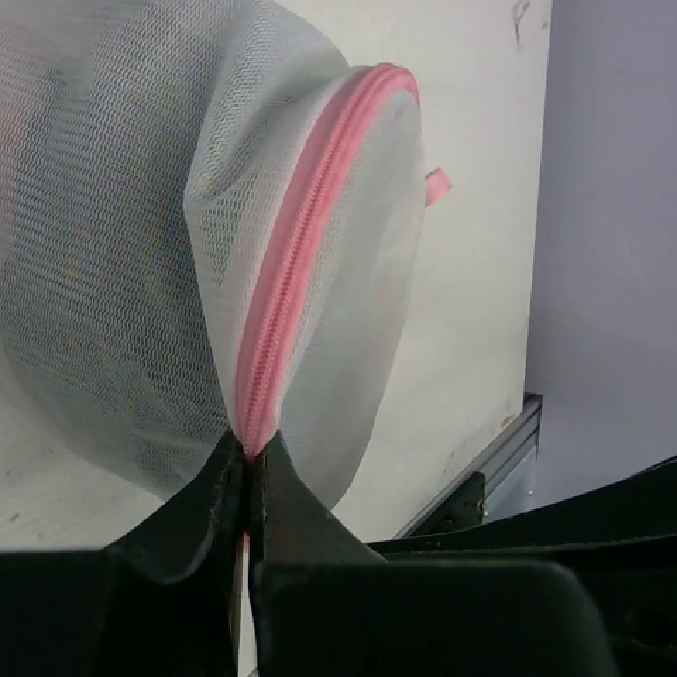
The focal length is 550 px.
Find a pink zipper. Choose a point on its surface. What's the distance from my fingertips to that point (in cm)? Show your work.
Where the fingertips would meet: at (261, 433), depth ≈ 14.8 cm
Pink zipper: at (342, 127), depth ≈ 12.7 cm
Ahead = object depth - fingertip depth = 12.7 - 14.8 = -2.1 cm
Right of the fingertips ≈ 2.0 cm
Down from the fingertips ≈ -7.4 cm
Distance = √(ahead² + right² + down²) = √((-2.1)² + 2.0² + (-7.4)²) = 7.9 cm
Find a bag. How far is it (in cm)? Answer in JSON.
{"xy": [162, 198], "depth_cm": 13.7}
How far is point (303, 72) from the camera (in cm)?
14.9
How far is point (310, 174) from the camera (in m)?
0.122
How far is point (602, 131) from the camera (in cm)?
61.4
